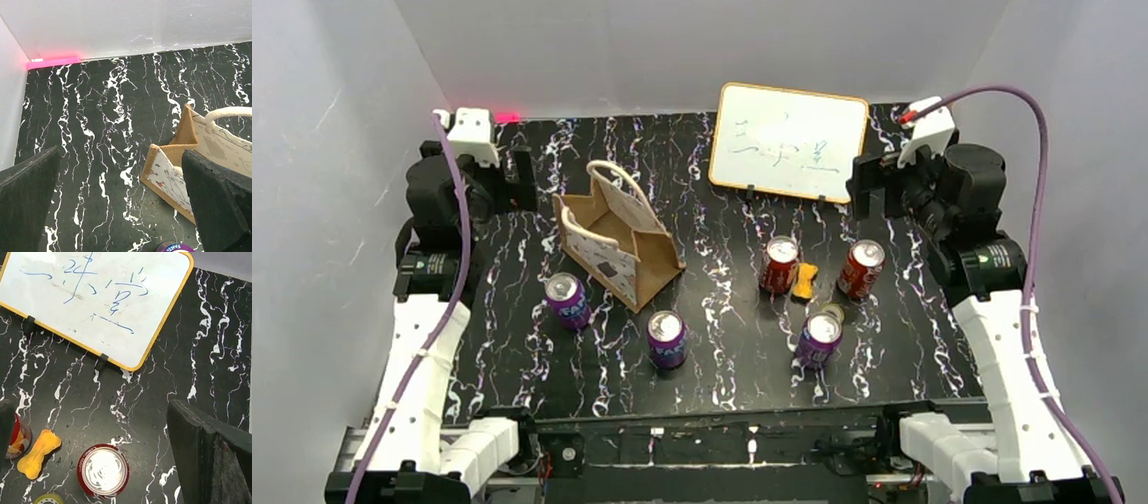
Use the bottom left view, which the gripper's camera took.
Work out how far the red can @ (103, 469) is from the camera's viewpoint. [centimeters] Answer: 31.4 centimeters.
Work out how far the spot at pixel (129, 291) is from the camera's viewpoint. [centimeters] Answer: 44.0 centimeters.
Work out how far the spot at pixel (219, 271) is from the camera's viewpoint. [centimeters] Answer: 61.6 centimeters.
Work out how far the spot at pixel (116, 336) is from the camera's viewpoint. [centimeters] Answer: 45.5 centimeters.
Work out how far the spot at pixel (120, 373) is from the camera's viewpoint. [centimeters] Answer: 48.7 centimeters.
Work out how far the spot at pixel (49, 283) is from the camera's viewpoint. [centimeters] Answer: 44.9 centimeters.
